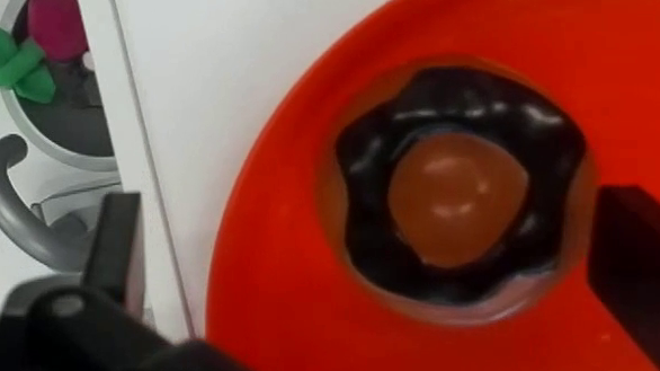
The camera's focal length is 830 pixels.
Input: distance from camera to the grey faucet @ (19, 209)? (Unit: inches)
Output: roughly 18.1 inches
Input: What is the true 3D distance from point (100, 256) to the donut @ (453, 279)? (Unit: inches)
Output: roughly 3.7 inches
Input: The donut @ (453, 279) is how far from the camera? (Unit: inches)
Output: roughly 7.8 inches
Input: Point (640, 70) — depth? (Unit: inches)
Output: roughly 7.8 inches
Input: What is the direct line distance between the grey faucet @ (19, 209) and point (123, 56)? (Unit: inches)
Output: roughly 10.9 inches
